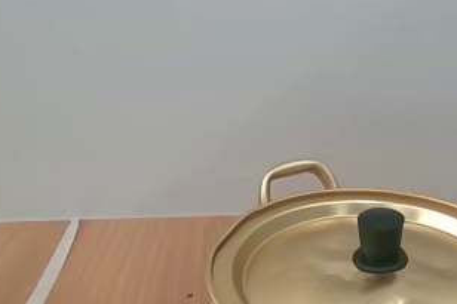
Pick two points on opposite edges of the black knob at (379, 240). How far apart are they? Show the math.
True size ≈ 3.2 cm
Opposite edges: (379, 208), (379, 273)
Size in the image = 273 - 208 = 65 px
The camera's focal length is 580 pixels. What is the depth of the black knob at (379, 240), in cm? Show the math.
Depth = focal length × true size / size in the image = 580 × 3.2 / 65 = 28.6 cm
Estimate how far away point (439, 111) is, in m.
0.462
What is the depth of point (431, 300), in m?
0.264
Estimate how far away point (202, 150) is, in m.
0.467
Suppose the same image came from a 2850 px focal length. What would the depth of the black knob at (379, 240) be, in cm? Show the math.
Depth = focal length × true size / size in the image = 2850 × 3.2 / 65 = 140.3 cm
